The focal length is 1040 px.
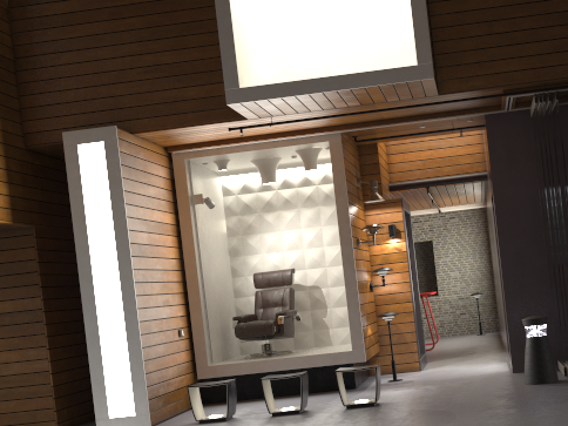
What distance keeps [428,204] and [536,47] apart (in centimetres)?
791

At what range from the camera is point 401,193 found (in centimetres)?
1538

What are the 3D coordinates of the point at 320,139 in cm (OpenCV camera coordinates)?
(44, -85, 1223)

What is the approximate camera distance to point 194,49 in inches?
443

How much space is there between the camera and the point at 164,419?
36.3 ft

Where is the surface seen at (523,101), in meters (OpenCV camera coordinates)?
(2.69, -1.26, 11.62)

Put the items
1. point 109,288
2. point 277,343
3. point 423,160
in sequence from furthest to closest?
point 423,160
point 277,343
point 109,288

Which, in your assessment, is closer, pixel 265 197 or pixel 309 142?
pixel 309 142

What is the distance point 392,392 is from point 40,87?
16.4ft

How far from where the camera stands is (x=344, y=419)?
30.7 feet

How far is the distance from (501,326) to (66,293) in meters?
7.85

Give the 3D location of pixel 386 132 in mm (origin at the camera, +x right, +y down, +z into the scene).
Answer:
(1271, -997, 12907)

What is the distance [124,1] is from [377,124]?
3.02m

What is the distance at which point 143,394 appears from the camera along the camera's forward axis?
10.6 metres

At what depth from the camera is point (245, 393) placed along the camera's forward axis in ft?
40.7

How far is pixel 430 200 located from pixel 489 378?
6.09m

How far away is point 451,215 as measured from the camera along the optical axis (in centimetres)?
2135

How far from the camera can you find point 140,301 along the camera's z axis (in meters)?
10.8

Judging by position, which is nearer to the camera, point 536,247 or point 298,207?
point 536,247

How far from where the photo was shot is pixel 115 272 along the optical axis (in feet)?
35.3

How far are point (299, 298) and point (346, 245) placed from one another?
77.7 inches

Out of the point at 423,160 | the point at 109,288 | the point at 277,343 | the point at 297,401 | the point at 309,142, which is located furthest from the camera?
the point at 423,160
